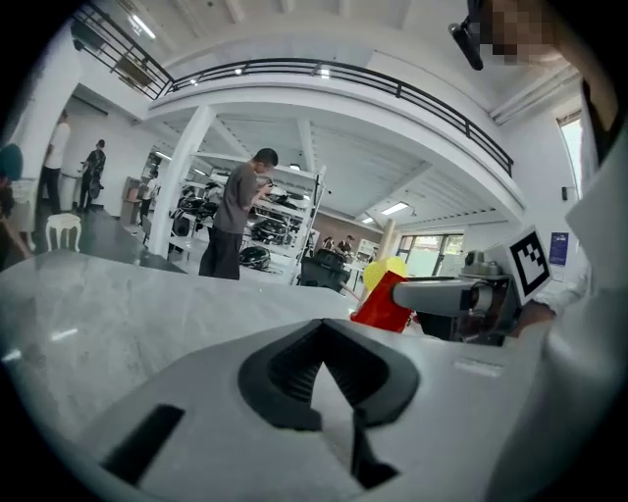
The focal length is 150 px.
The spot at column 221, row 194 appears at a camera distance of 150cm.
From the viewpoint of this photo, the spot at column 299, row 206 is 155cm away.
Measured from the camera, the spot at column 337, row 269 is 146cm away.
Measured from the camera, the farther of the spot at column 226, row 200 and the spot at column 395, row 174 is the spot at column 395, row 174.
The camera sees the spot at column 384, row 202 at a depth of 368cm.
